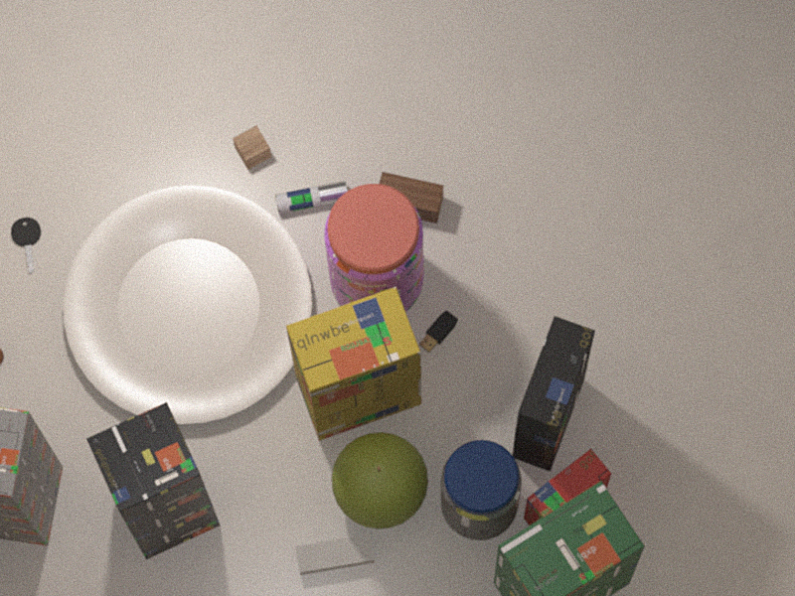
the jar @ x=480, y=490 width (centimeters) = 7
